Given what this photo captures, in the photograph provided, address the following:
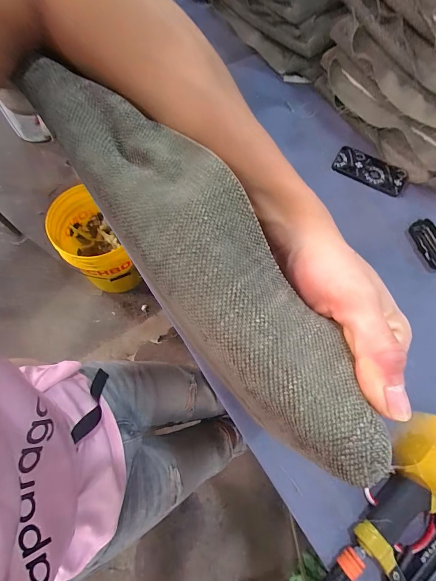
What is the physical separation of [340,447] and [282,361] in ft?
0.15

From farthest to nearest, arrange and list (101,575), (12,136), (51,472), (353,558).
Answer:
(12,136), (101,575), (353,558), (51,472)

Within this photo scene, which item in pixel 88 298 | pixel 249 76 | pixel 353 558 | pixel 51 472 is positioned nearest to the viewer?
pixel 51 472

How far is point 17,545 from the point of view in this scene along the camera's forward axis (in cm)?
27.5

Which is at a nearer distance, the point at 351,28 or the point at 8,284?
the point at 351,28

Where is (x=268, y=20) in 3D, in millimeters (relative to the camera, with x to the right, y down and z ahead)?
(121, -649, 737)

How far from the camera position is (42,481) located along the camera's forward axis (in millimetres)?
322

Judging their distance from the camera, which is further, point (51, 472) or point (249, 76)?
point (249, 76)

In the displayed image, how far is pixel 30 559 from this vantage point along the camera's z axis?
0.910ft

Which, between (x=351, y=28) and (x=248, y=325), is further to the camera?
(x=351, y=28)

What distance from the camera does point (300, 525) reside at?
445 millimetres

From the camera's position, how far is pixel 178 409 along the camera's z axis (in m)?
0.67

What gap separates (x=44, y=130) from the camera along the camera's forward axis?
4.897 feet

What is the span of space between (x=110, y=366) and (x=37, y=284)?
3.123 ft

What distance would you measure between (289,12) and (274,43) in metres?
0.11

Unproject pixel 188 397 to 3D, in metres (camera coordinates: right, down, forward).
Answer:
(-0.066, 0.238, 0.682)

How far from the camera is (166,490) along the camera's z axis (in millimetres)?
567

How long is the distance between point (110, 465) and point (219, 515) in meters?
0.76

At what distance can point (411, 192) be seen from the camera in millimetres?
676

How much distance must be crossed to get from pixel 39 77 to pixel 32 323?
1.29m

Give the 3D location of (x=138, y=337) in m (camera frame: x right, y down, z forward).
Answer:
(-0.325, 0.195, 1.258)

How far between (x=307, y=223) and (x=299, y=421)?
12.0 cm

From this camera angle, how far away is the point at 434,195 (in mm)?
663
